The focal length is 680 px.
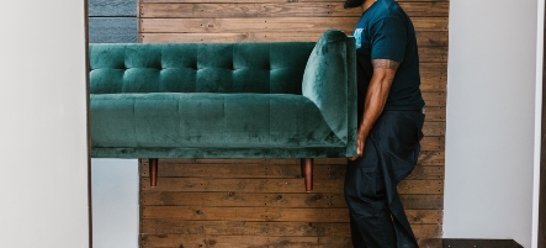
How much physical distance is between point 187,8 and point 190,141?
3.61 ft

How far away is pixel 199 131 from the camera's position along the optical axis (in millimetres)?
2700

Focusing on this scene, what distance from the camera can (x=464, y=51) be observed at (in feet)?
11.7

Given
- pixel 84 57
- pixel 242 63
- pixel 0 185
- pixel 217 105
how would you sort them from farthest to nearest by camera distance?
pixel 242 63, pixel 217 105, pixel 84 57, pixel 0 185

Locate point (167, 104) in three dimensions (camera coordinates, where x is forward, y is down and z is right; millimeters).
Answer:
(2698, -78, -420)

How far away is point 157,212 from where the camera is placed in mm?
3683

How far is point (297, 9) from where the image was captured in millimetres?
3561

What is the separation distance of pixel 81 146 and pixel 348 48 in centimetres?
130

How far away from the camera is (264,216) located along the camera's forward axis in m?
3.68

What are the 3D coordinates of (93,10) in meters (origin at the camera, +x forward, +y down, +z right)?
(3.58, -0.60, -0.96)

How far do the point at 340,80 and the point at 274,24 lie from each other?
0.97 metres

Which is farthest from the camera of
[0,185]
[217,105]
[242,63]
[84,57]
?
[242,63]

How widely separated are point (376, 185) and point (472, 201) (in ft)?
3.00

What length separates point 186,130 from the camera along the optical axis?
2.70m

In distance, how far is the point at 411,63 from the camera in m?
3.01

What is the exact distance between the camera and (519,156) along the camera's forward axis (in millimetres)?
3642

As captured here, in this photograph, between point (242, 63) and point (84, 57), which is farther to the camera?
point (242, 63)

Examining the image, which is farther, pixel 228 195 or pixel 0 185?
pixel 228 195

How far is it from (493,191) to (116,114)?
206 cm

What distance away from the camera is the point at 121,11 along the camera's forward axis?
3581mm

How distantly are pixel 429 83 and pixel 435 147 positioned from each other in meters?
0.34

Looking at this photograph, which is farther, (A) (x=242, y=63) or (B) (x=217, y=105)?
(A) (x=242, y=63)

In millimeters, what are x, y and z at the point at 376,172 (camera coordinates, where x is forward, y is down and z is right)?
(3007, 208, 449)
